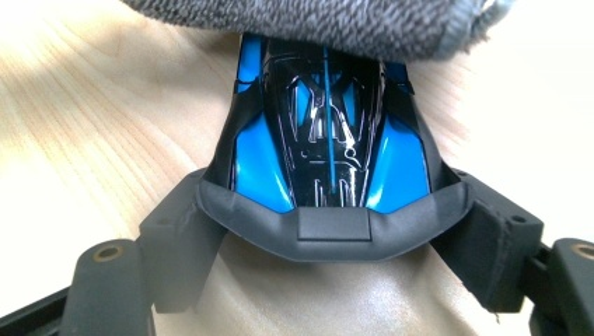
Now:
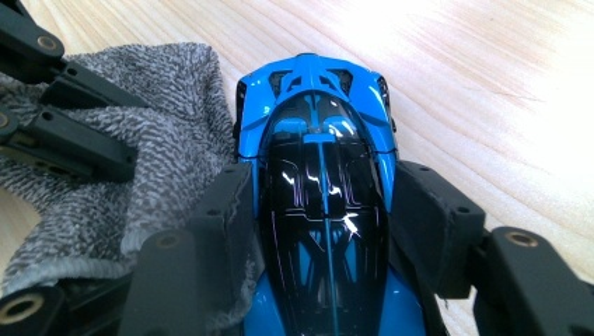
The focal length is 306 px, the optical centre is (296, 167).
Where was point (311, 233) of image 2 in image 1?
[311, 74]
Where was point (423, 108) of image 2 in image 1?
hidden
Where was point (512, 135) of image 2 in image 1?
[514, 46]
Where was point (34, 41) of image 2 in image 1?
moved
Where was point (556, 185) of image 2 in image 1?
[560, 87]
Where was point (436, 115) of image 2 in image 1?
hidden
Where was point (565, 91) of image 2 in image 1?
[568, 13]
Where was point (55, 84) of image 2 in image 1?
moved
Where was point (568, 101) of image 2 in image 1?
[571, 20]
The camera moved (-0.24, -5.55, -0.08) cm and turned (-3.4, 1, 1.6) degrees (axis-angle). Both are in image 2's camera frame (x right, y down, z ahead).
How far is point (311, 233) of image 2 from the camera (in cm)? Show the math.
In image 1: (311, 74)
Lens distortion: small
Corrected for the turn = (311, 74) rotated by (3.4, -1, -1.6) degrees = (303, 54)
Disparity in y = 54 - 233 = -179 px
Pixels from centre = 54 - 167 = -113 px
Depth = (focal length · move down - pixels from centre · move ahead) / disparity = (306 · (-5.55) - (-113) · (-0.08)) / (-179) = (-1698.3 - 9.04) / (-179) = -1707.34 / (-179) = 9.5 cm
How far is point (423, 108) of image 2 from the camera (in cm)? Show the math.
In image 1: hidden, so can't triangulate
Depth ≈ 15.6 cm
